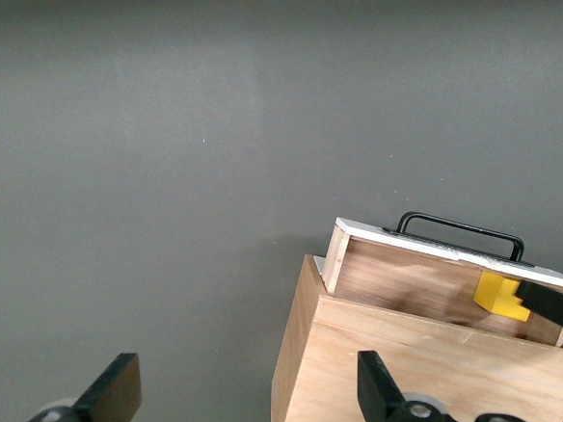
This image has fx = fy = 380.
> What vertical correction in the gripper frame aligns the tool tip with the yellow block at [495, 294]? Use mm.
41 mm down
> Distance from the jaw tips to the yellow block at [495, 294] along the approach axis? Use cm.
roughly 30.9 cm
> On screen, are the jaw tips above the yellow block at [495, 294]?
no
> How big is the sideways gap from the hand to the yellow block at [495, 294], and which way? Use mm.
293 mm to the right
